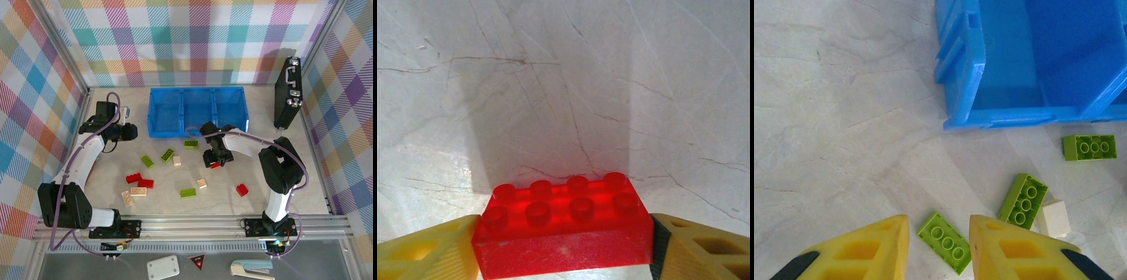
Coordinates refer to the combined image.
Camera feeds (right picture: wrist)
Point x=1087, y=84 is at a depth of 23.1 centimetres.
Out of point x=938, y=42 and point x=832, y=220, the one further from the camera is point x=938, y=42.
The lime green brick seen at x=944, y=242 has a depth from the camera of 23.8 centimetres.
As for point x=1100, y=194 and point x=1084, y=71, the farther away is point x=1100, y=194.
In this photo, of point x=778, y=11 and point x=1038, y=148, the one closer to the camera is point x=778, y=11.
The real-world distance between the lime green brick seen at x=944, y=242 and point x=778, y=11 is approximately 29.4 centimetres.
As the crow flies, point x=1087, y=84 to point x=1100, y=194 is 16.5 centimetres.
